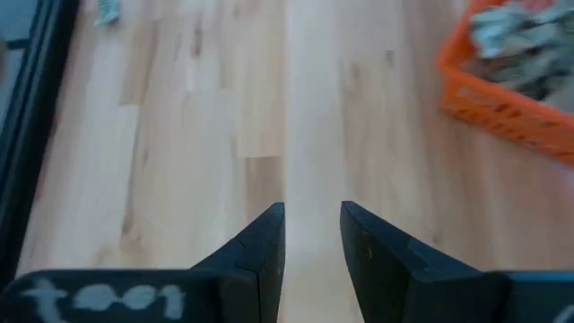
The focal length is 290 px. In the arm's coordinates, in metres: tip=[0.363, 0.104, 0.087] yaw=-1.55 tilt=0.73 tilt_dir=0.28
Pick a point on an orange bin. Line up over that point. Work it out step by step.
Orange bin: at (523, 120)
Going straight down, the gripper lands at: (335, 239)
Error right in the picture ~ 0.103 m
Error up in the picture ~ 0.052 m
Picture right, in the arm's axes = (cos(yaw), sin(yaw)) = (cos(-1.55), sin(-1.55)) = (0.021, -1.000)
Picture up, in the arm's axes = (-sin(yaw), cos(yaw)) = (1.000, 0.021)
Move = error right * picture right + error up * picture up = 0.103 * (0.021, -1.000) + 0.052 * (1.000, 0.021) = (0.054, -0.102) m
Goal = tip + move = (0.363, 0.104) + (0.054, -0.102) = (0.417, 0.002) m
Distance to move = sqrt(0.054**2 + (-0.102)**2) = 0.115 m
Lined up already (within 0.02 m)? 0.115 >= 0.02, so no
